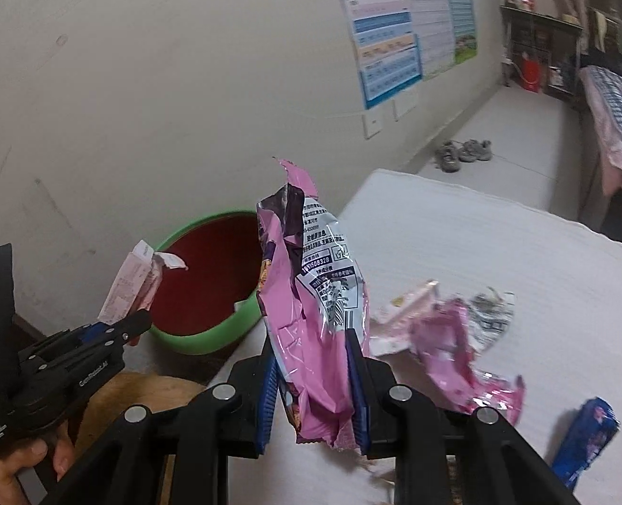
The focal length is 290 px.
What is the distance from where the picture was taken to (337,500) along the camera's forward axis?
190mm

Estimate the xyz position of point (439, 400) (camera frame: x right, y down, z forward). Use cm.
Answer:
(12.2, 13.9, 23.0)

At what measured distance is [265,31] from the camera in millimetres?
479

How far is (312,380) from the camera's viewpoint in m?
0.10

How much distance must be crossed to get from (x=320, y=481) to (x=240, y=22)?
2.365 ft

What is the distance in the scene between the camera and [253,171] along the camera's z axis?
634 mm

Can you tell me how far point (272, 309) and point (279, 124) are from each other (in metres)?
0.61

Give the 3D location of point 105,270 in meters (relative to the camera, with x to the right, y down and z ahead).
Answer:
(-0.401, 0.030, 0.468)

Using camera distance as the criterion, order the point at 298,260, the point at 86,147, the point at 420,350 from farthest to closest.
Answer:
the point at 86,147
the point at 420,350
the point at 298,260

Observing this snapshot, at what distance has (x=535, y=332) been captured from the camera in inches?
9.41

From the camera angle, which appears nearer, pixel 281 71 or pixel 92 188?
pixel 92 188

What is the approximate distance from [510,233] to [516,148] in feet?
4.09

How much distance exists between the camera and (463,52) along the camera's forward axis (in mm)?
1090

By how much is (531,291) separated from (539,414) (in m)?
0.14

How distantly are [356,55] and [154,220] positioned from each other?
671 millimetres

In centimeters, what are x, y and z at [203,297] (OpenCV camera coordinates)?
(-20.8, 8.6, 53.4)

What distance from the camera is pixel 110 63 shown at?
315 mm

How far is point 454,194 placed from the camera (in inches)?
15.65

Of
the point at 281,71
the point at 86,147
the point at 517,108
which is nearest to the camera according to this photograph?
the point at 86,147

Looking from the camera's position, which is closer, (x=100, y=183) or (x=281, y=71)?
(x=100, y=183)

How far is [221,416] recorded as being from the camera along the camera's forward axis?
2.67 inches

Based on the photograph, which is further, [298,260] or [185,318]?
[185,318]

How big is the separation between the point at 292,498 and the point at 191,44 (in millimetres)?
670
